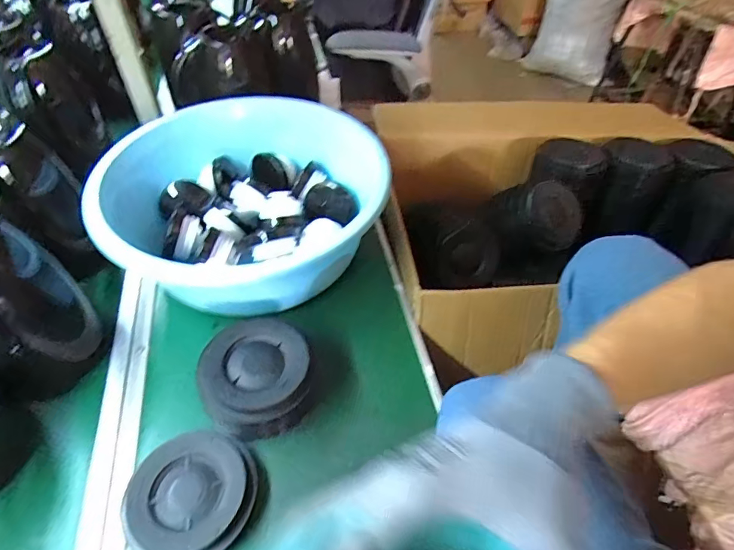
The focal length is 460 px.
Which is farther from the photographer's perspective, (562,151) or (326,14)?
(326,14)

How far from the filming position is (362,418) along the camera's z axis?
52.6 centimetres

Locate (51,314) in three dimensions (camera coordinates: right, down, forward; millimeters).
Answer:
(-349, 44, 514)

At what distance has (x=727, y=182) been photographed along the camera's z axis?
836 mm

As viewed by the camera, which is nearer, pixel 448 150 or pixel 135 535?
pixel 135 535

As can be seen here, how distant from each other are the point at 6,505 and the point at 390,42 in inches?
50.99

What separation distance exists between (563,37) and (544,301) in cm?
238.9

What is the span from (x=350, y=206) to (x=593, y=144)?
1.665ft

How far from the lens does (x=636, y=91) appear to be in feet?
6.971

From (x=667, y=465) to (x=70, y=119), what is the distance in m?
0.980

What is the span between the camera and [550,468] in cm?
20.5

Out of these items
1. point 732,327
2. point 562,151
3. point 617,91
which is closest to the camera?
point 732,327

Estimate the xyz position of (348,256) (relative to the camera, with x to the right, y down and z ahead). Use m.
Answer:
(-0.023, -0.023, 0.589)

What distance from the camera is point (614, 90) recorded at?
7.138 ft

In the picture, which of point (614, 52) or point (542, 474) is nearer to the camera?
point (542, 474)

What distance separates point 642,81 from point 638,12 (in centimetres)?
32.7

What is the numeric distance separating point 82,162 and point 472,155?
733 millimetres

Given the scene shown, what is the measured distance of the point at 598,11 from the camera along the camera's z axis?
7.538 feet

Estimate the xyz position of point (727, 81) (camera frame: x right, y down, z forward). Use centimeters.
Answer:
(134.4, -72.1, 173.0)

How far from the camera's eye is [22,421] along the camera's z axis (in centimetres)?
49.3

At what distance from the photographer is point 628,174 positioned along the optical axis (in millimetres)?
846

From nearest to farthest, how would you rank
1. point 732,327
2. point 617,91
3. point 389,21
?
point 732,327 < point 389,21 < point 617,91

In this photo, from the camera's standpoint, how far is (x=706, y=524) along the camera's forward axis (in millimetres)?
449
